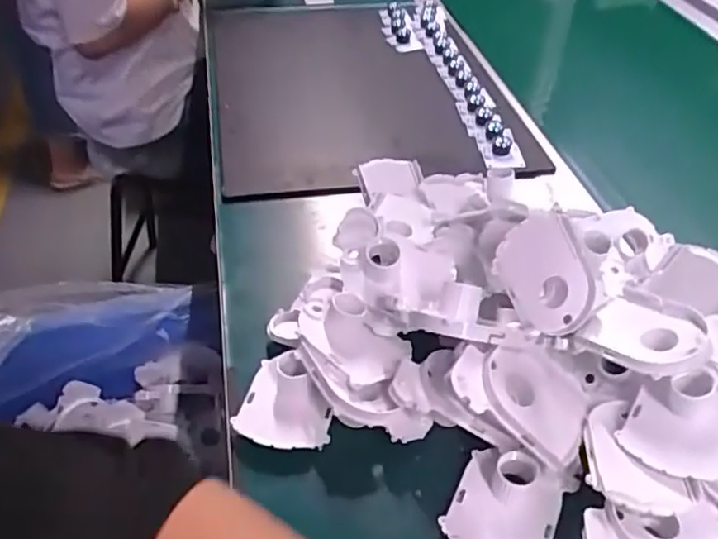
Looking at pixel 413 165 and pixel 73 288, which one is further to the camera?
pixel 73 288

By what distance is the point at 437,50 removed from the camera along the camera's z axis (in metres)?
0.897

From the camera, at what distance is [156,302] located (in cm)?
78.3

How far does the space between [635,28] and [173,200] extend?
109.8 cm

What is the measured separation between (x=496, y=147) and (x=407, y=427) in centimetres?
39.4

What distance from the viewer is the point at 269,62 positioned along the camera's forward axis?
3.764ft

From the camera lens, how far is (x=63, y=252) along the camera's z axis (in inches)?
74.24

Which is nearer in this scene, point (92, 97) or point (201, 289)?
point (201, 289)

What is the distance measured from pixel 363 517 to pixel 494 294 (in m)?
0.196

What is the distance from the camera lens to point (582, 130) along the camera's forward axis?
1455 mm

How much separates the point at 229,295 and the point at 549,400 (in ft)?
0.928

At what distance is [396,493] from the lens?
0.423 meters

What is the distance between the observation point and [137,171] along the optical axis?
1.196 metres

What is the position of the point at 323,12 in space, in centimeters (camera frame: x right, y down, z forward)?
(-5.3, -39.0, 101.3)

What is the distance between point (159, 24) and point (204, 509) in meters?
0.904

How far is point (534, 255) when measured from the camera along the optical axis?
1.526 ft

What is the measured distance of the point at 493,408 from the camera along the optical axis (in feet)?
1.325

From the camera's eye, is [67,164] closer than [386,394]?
No

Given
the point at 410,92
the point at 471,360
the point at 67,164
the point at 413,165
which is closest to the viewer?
the point at 471,360

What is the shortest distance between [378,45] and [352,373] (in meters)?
0.690

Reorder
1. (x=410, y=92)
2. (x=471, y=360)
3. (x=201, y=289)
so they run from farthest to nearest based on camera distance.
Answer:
(x=410, y=92)
(x=201, y=289)
(x=471, y=360)

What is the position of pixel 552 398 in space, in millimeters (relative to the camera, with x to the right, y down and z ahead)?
(130, 87, 429)

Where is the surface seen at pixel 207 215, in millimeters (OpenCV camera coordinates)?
(-379, -135, 1662)
